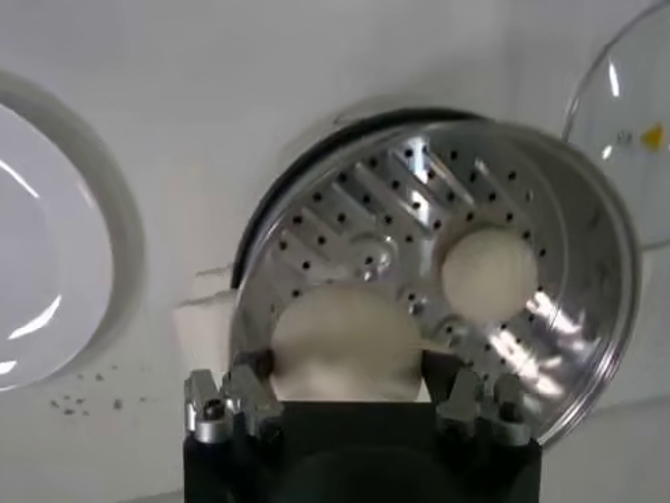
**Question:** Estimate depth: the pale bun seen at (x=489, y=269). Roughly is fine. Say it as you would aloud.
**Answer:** thirty-four centimetres

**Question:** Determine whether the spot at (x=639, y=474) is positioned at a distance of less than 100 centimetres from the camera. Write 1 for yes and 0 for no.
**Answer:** 1

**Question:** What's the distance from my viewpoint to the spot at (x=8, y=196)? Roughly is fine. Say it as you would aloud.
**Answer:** forty-two centimetres

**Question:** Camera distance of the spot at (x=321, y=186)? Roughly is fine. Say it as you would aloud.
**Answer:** thirty-three centimetres

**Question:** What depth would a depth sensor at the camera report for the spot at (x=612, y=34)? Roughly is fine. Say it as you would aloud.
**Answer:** forty-eight centimetres

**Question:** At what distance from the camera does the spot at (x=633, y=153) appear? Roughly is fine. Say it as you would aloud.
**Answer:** fifty-two centimetres

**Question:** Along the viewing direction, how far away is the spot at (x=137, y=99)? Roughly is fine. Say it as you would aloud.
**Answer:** forty-two centimetres

